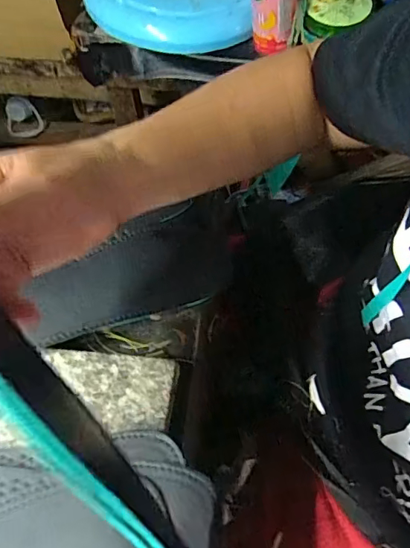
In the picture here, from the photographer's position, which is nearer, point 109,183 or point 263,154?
point 109,183

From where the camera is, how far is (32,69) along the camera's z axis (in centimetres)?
96.5

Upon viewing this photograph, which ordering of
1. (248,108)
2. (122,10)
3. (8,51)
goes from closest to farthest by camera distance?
(248,108)
(122,10)
(8,51)

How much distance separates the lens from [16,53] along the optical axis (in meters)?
0.911

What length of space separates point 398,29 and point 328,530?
41.8 centimetres

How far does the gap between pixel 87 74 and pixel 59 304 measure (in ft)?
1.663

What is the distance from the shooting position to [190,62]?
26.53 inches

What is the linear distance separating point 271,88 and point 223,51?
1.214ft

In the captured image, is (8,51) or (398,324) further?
(8,51)

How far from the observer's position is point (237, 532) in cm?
48.1

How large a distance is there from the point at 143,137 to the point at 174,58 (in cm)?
43.7

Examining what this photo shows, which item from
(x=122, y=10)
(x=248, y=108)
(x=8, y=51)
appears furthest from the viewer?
(x=8, y=51)

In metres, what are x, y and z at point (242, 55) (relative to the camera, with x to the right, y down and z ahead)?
(0.055, -0.319, 0.673)

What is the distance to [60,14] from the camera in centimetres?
84.0

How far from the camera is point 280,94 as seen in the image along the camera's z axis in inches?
13.13

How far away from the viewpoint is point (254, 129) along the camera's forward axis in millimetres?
335

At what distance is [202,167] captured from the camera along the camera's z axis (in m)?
0.329

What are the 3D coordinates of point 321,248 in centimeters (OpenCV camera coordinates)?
(12.3, -2.8, 48.9)

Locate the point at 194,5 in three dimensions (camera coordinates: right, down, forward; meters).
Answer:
(-0.014, -0.366, 0.629)

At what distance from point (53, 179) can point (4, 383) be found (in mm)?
126

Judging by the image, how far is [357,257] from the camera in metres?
0.464

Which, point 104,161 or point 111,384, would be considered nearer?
point 104,161

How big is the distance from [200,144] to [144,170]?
4.7cm
